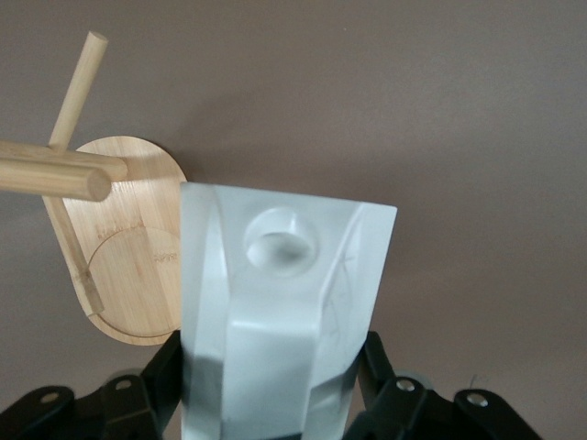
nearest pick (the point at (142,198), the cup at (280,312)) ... The cup at (280,312).
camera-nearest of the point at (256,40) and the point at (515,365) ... The point at (256,40).
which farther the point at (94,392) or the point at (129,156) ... The point at (129,156).
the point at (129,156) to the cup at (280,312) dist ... 30.6 centimetres.
